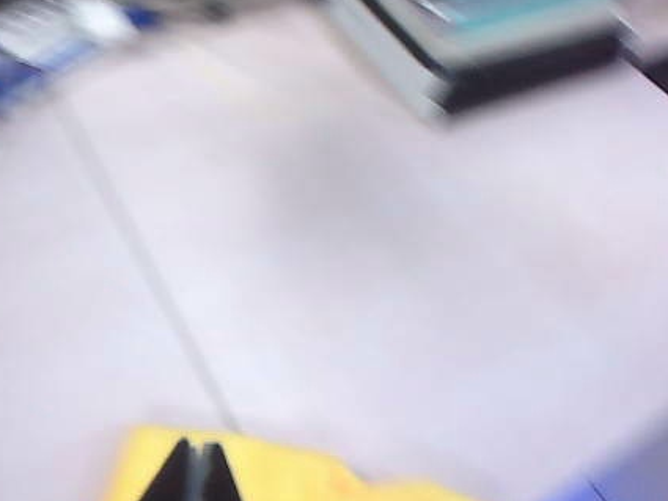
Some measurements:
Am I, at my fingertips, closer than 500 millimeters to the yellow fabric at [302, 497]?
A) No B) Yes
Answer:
B)
